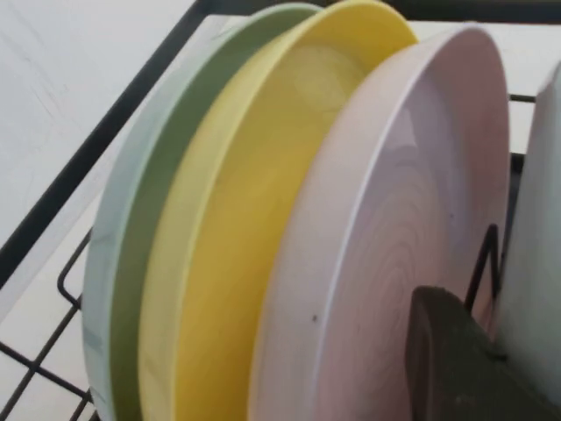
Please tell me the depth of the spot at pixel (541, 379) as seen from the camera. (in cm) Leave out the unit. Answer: 9.9
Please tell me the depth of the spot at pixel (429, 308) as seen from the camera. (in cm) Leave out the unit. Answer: 10.4
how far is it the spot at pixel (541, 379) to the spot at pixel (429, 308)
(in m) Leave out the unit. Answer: 0.023
